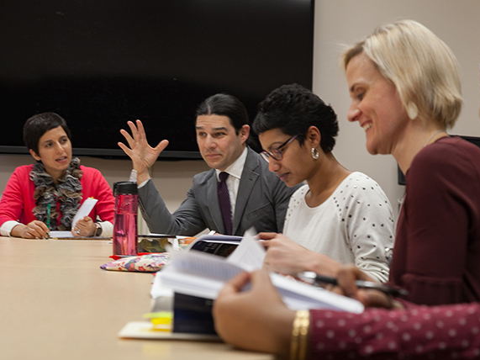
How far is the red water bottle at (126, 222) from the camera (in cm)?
166.3
